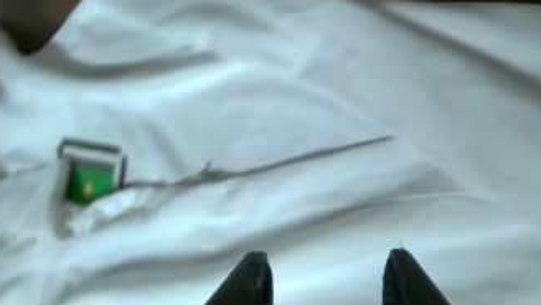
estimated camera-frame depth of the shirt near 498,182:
194 mm.
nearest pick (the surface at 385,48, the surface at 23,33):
The surface at 385,48.
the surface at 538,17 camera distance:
191 mm.
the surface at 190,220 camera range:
309 mm.
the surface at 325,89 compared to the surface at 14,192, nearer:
The surface at 325,89.
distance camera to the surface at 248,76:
284 mm.
